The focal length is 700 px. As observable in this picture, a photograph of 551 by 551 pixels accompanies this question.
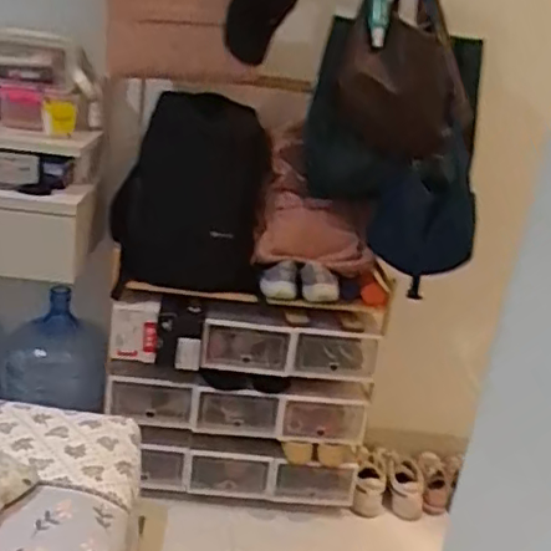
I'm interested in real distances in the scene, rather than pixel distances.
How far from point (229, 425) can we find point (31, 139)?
2.569 ft

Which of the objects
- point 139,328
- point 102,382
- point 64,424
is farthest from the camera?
point 102,382

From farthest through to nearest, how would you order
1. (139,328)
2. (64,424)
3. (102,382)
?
(102,382) > (139,328) > (64,424)

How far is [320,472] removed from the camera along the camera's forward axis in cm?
170.8

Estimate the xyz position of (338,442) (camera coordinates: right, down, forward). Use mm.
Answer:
(153, 402, 1709)

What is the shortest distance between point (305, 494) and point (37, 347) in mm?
740

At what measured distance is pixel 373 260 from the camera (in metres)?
1.669

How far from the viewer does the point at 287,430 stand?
1.668 metres

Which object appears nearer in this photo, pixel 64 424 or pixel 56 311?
pixel 64 424

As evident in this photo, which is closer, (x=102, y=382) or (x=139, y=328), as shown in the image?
(x=139, y=328)

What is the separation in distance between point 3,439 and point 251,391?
0.727m

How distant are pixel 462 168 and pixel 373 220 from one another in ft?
0.738

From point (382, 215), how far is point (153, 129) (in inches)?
23.27

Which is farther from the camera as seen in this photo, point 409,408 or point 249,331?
point 409,408

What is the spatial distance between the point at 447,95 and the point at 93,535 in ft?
3.559

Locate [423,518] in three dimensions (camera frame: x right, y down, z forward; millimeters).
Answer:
(371, 608, 1782)

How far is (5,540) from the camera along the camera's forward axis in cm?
80.4

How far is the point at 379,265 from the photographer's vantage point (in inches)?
66.28

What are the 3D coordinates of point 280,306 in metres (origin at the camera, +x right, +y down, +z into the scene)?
(0.011, 0.070, 1.587)

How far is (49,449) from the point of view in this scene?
38.61 inches

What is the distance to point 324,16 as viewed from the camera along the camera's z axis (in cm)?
150.5

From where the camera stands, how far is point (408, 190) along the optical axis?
5.208ft

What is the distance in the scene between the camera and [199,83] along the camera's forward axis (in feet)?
4.694
